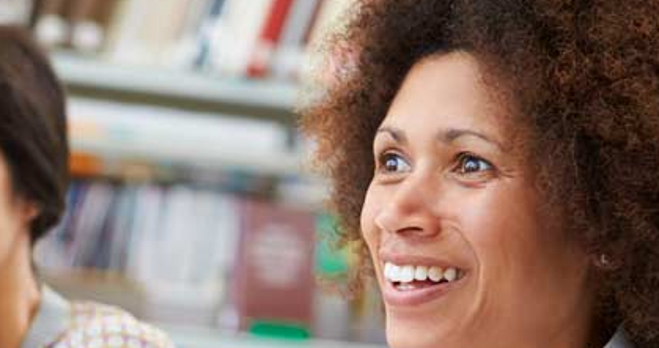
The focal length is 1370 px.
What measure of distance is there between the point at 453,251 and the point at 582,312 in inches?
6.0

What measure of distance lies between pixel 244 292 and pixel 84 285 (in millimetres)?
313

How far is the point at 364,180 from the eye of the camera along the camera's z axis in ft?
5.05

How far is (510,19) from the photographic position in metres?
1.30

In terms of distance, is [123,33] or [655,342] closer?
[655,342]

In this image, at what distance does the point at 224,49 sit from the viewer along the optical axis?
8.52 ft

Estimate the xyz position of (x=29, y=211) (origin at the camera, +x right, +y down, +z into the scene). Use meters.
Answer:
(-0.42, 0.05, 1.90)

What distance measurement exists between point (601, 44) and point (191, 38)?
1434 millimetres

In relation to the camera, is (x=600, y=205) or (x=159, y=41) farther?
(x=159, y=41)

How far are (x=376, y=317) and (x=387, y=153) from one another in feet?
4.20

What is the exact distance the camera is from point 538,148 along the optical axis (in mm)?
1261

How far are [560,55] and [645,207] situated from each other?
160 millimetres

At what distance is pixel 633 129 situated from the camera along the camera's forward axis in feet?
4.10

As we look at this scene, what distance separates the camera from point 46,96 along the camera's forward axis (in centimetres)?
192

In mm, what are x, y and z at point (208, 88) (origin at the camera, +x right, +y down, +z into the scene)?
(-226, -159, 2568)

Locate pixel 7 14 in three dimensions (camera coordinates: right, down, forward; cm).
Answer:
(-62, -30, 262)

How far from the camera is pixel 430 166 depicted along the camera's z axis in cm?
129

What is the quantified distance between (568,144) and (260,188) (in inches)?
61.8

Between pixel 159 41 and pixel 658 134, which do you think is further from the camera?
pixel 159 41

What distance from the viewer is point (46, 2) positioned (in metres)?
2.60

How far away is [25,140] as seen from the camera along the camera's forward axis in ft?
6.11
